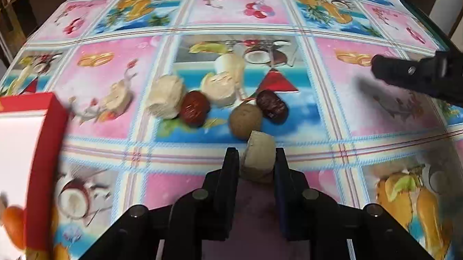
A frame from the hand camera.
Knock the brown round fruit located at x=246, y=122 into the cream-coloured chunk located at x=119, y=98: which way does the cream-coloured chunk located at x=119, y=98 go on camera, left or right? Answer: left
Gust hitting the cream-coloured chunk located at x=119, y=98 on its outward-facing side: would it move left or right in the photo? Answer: right
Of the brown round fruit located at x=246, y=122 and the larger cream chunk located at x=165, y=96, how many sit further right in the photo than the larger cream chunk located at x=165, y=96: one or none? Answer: one
